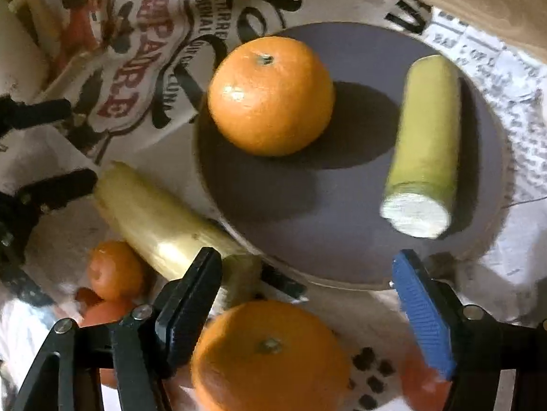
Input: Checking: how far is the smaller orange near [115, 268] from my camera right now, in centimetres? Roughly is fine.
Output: 12 cm
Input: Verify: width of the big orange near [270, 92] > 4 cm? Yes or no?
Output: Yes
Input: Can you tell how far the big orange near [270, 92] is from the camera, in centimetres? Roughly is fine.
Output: 13 cm
